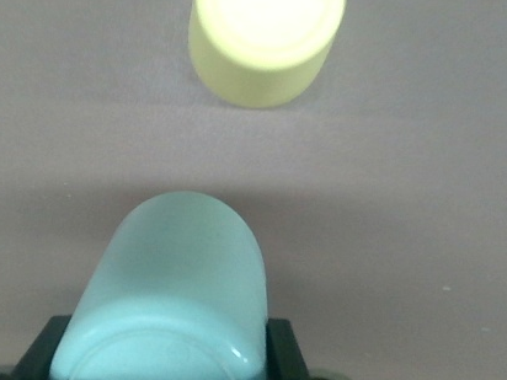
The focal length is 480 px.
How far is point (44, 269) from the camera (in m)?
0.273
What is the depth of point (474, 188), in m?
0.261
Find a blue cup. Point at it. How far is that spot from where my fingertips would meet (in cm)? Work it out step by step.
Where the fingertips would meet: pixel (173, 341), depth ≈ 16.4 cm
Blue cup: pixel (156, 378), depth ≈ 11.4 cm
Ahead = object depth - fingertip depth = 11.4 - 16.4 = -5.0 cm
Right of the fingertips ≈ -0.1 cm
Down from the fingertips ≈ -0.9 cm
Distance = √(ahead² + right² + down²) = √((-5.0)² + (-0.1)² + (-0.9)²) = 5.1 cm
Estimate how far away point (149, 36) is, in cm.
26.4
